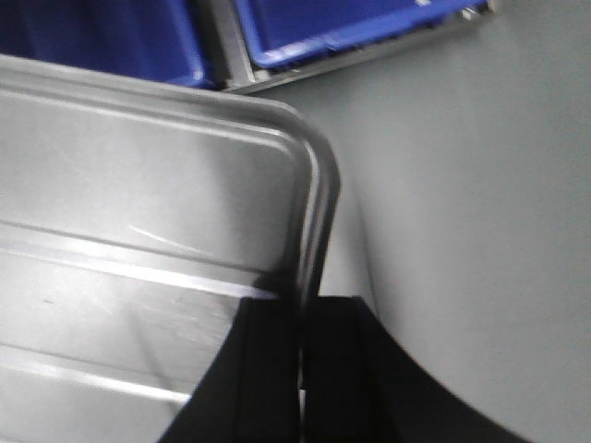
Input: Check whether the distance from the camera to the point at column 24, row 110 is below 0.06 m. Write 1 for yes and 0 for no.
Output: 0
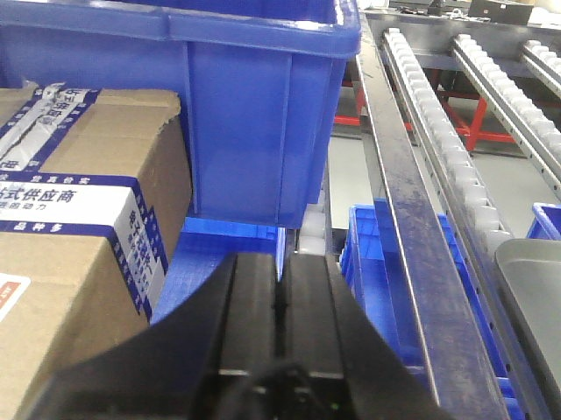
Input: Check whether the distance from the camera to the point at column 165, row 99 is below 0.13 m. Write 1 for yes and 0 for no.
Output: 0
